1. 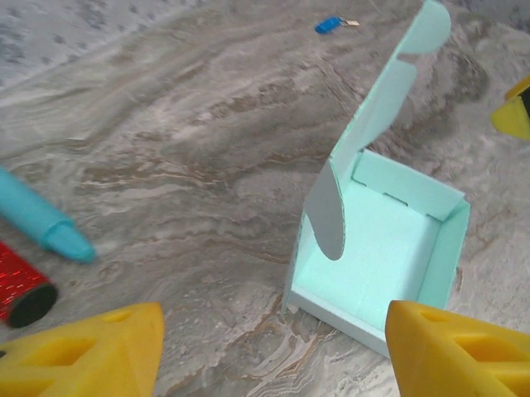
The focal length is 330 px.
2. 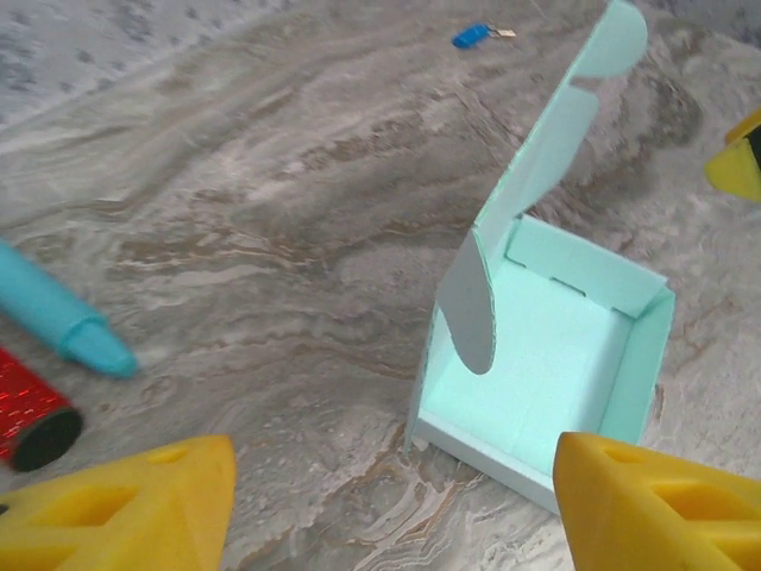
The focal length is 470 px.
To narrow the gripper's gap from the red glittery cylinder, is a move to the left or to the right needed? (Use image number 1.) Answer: Left
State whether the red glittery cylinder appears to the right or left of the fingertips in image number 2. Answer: Left
